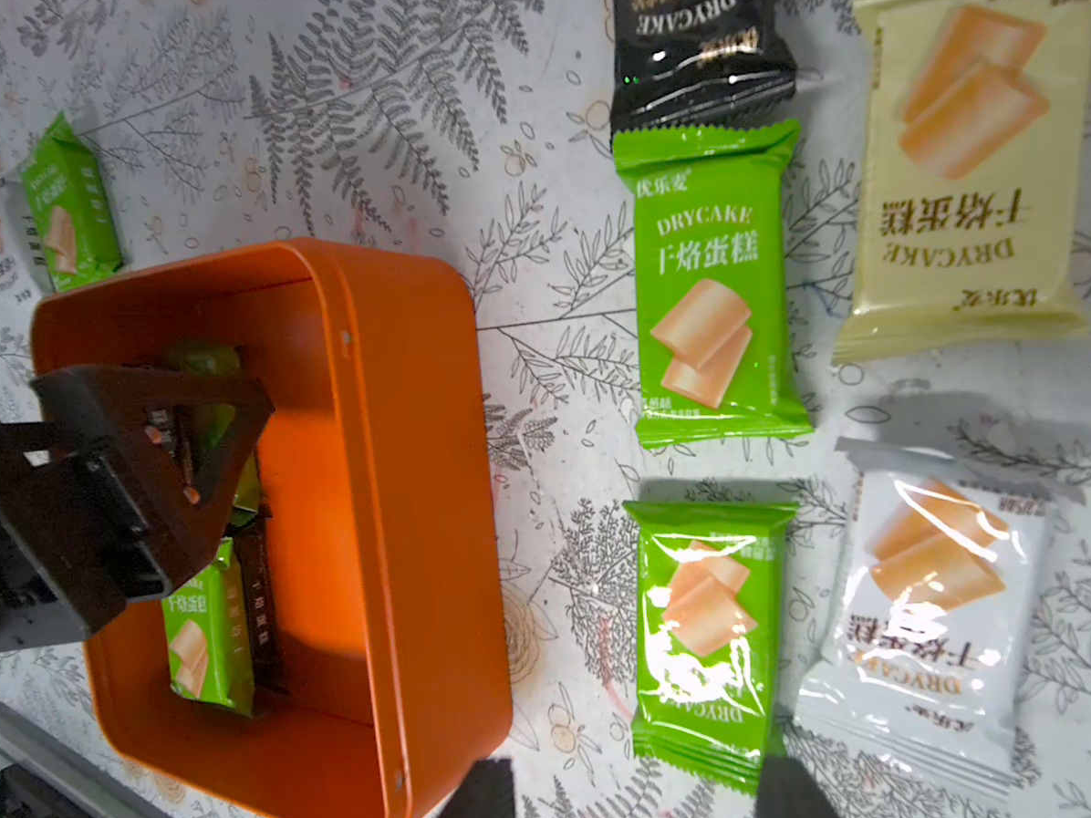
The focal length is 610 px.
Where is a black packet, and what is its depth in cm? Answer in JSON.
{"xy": [701, 56], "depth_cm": 15.9}
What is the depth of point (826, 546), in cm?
17.6
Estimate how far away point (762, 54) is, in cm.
15.3
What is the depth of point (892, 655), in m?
0.158
